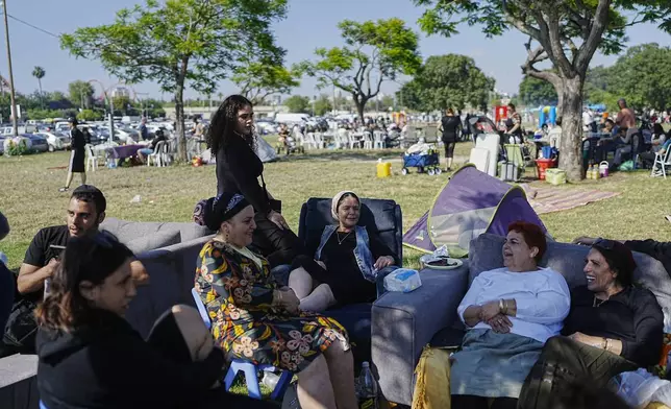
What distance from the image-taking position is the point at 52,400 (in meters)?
1.97

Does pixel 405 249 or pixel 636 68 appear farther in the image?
pixel 636 68

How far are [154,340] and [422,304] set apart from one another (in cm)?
160

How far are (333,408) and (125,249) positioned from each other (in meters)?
1.49

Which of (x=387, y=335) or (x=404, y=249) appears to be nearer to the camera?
(x=387, y=335)

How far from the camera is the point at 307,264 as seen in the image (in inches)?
169

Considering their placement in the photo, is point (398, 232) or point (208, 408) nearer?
point (208, 408)

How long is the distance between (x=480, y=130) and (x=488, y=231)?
12.0m

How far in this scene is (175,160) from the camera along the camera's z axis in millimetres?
20078

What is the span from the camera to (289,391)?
355cm

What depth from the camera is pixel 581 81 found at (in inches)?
493

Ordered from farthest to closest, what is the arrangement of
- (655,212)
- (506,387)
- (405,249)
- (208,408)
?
(655,212)
(405,249)
(506,387)
(208,408)

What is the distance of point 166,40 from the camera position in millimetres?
19344

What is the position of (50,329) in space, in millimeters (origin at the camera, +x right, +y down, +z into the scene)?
(-942, 412, 2018)

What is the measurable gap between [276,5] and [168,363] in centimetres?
1963

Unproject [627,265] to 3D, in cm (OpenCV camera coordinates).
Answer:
(159, 33, 331)

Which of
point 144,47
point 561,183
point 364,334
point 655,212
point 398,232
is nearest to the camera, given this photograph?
point 364,334

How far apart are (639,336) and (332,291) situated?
6.30 feet

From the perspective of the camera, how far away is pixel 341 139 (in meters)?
26.2

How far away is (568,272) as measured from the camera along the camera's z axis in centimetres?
367

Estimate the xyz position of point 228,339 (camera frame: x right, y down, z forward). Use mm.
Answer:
(-562, 711, 3213)

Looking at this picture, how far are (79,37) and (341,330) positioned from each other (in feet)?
60.7

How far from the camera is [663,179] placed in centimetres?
1234
